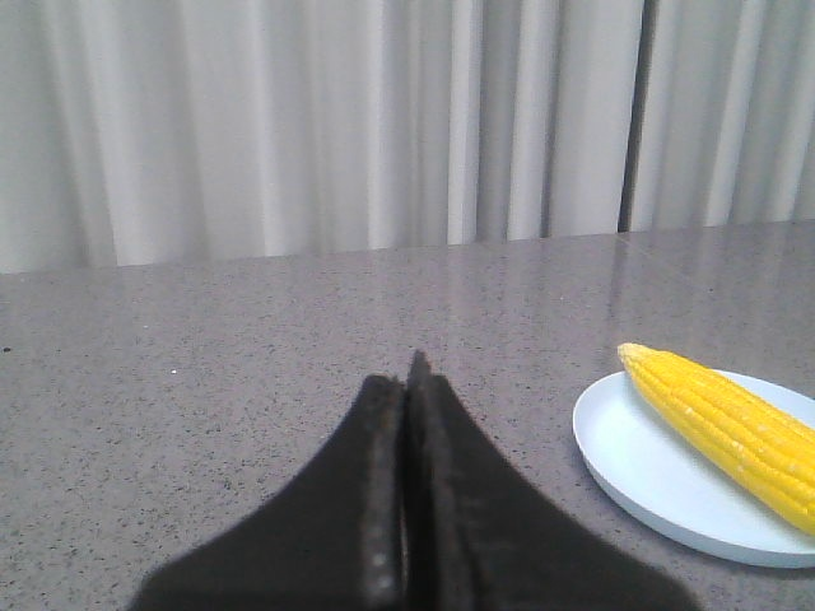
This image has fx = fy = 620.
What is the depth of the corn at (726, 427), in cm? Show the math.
Actual size: about 4.9 cm
Edges: (705, 454), (753, 393)
Size in the image = sqrt((753 - 705)^2 + (454 - 393)^2) = 78 px
Distance = focal length * actual size / size in the image = 620 * 4.9 / 78 = 38.9 cm
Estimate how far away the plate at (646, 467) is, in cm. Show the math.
Actual size: about 14.5 cm
Edges: (578, 400), (768, 566)
Size in the image = sqrt((768 - 578)^2 + (566 - 400)^2) = 252 px
Distance = focal length * actual size / size in the image = 620 * 14.5 / 252 = 35.7 cm
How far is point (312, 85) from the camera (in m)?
0.745
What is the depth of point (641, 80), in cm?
81.0
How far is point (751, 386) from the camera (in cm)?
45.6
